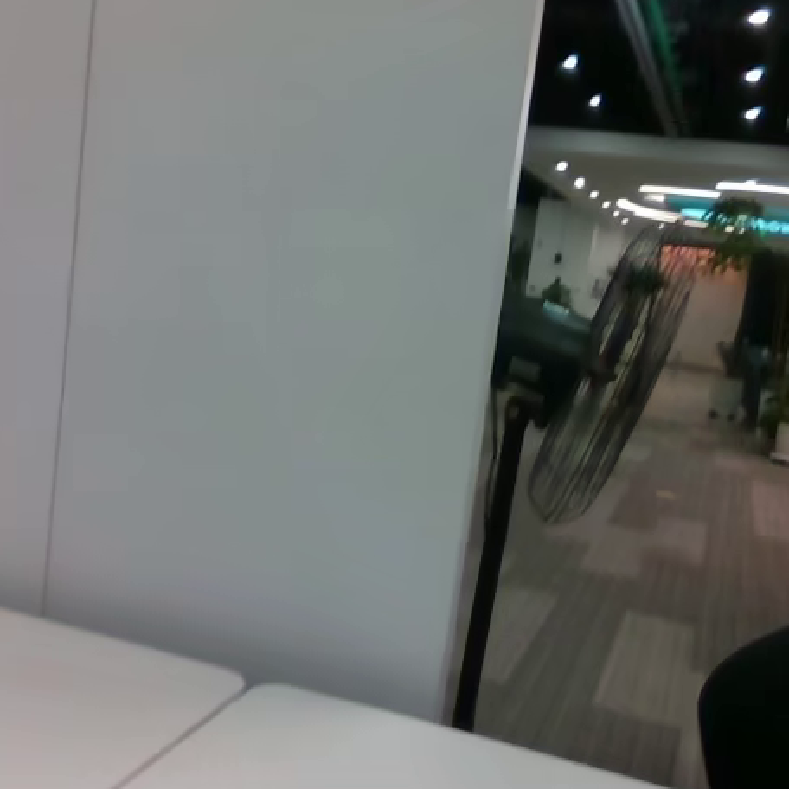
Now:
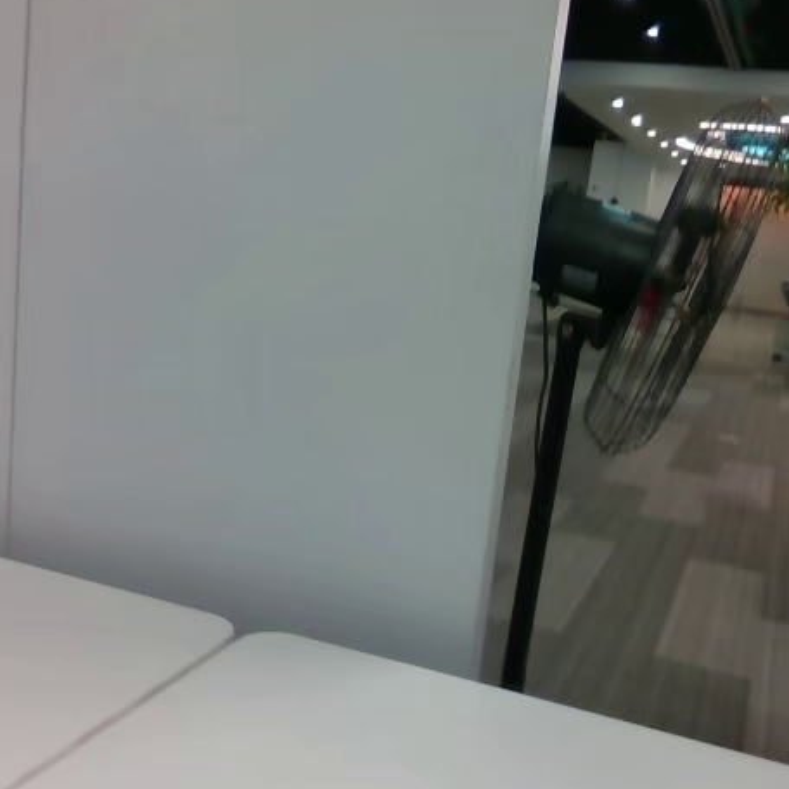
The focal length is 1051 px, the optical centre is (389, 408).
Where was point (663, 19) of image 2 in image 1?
[604, 91]
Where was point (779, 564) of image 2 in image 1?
[710, 616]
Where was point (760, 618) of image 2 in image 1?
[691, 668]
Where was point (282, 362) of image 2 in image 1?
[284, 463]
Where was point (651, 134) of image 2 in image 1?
[593, 195]
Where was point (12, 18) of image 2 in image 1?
[67, 178]
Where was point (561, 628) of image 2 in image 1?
[506, 678]
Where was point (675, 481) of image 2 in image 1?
[615, 535]
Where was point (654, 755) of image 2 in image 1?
[578, 784]
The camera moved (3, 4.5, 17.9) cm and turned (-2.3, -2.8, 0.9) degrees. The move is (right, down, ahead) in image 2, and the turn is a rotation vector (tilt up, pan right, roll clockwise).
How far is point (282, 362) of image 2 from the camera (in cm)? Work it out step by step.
In image 1: (284, 463)
Lens distortion: small
Without the rotation = (284, 463) rotated by (2.3, 2.8, -0.9) degrees = (336, 422)
Disparity in y = 422 − 362 = 60 px
Pixels from centre = 422 − 408 = 14 px
Depth = (focal length × move down − pixels from centre × move ahead) / disparity = (1051 × 4.5 − 14 × 17.9) / 60 = (4729.5 − 250.6) / 60 = 4478.9 / 60 = 74.6 cm
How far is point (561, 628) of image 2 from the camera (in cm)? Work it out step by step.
In image 1: (506, 678)
Lens distortion: small
Without the rotation = (506, 678) rotated by (2.3, 2.8, -0.9) degrees = (561, 633)
Disparity in y = 633 − 628 = 5 px, too small to triangulate
Depth ≈ 275.6 cm
